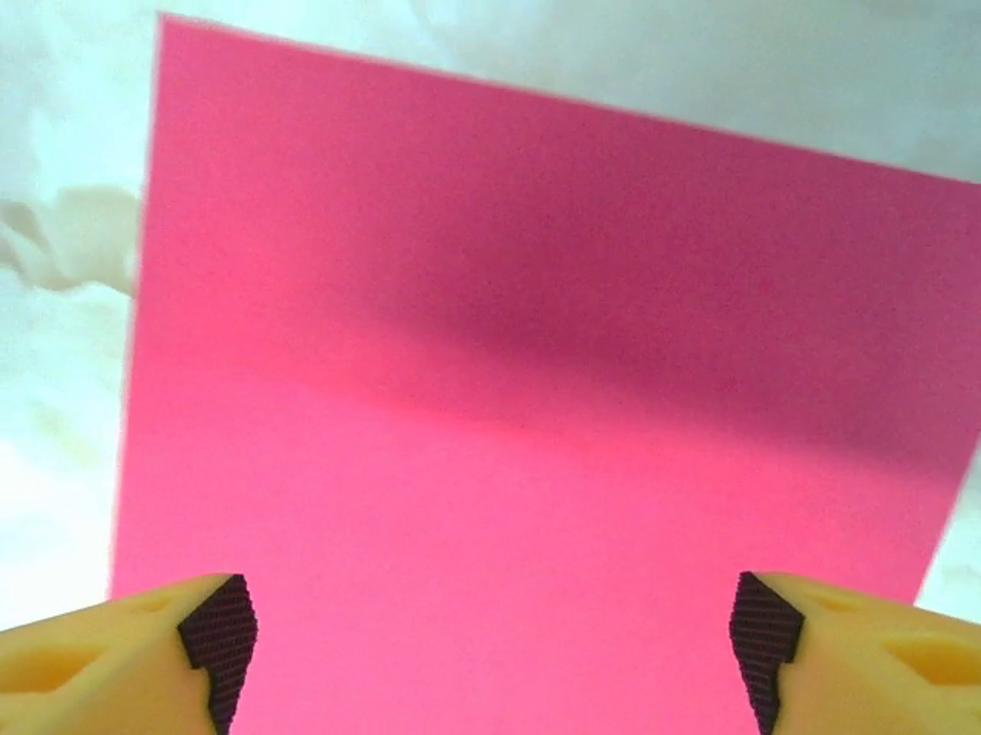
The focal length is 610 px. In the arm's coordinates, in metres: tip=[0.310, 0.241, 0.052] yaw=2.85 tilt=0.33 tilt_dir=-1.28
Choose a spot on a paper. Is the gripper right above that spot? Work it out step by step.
Paper: at (501, 366)
Going straight down, the gripper lands at: (530, 493)
Gap right in the picture ≈ -0.007 m
Gap up in the picture ≈ 0.029 m
Picture right, in the arm's axes = (cos(yaw), sin(yaw)) = (cos(2.85), sin(2.85)) = (-0.958, 0.287)
Picture up, in the arm's axes = (-sin(yaw), cos(yaw)) = (-0.287, -0.958)
Move = gap right * picture right + gap up * picture up = -0.007 * (-0.958, 0.287) + 0.029 * (-0.287, -0.958) = (-0.002, -0.030) m
New position = tip + move = (0.310, 0.241) + (-0.002, -0.030) = (0.308, 0.211) m
Length of the move = sqrt((-0.002)^2 + (-0.030)^2) = 0.030 m
Lined up (within 0.02 m)? 0.030 >= 0.02, so no
